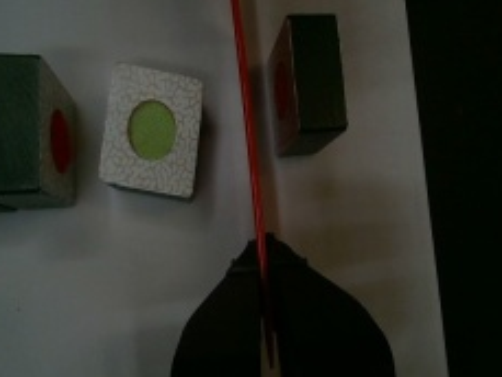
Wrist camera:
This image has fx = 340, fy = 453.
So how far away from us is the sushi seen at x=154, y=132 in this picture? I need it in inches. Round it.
5 inches

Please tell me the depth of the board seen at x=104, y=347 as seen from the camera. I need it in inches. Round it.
5 inches

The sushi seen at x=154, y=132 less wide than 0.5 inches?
nope

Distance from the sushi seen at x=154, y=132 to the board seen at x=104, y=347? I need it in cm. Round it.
7 centimetres

